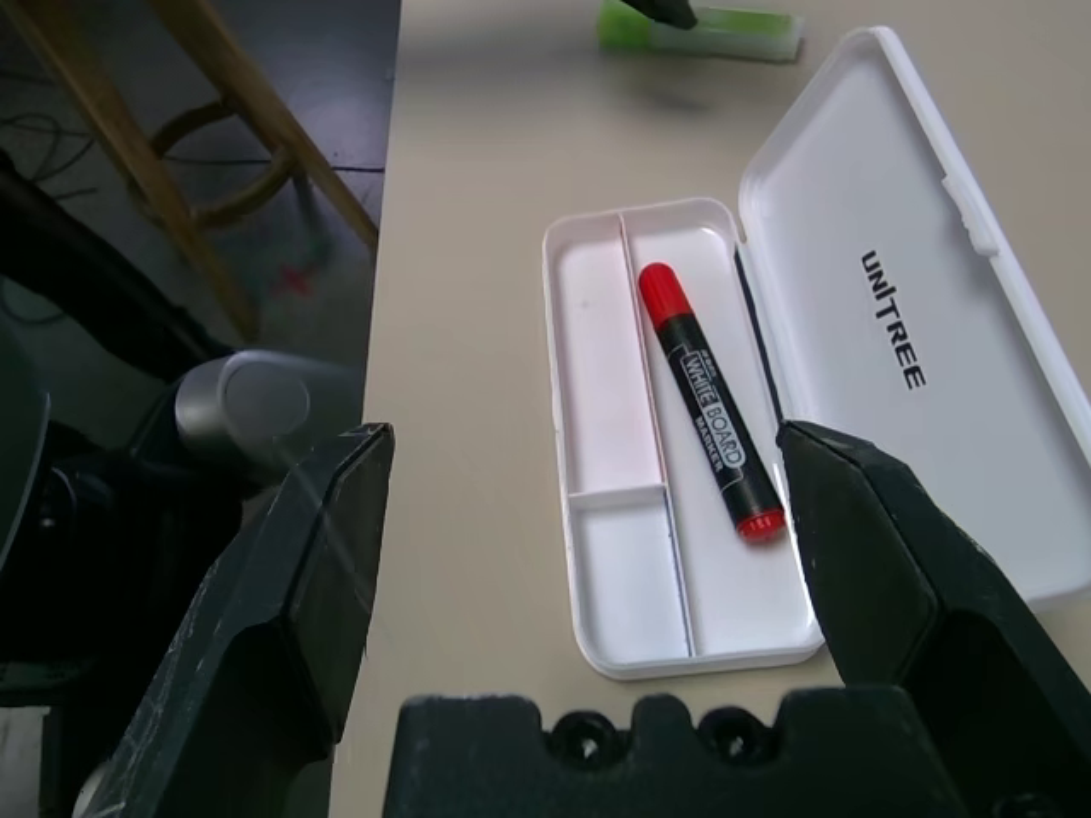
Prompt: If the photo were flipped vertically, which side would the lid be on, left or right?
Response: right

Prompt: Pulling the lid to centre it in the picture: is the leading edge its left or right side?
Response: left

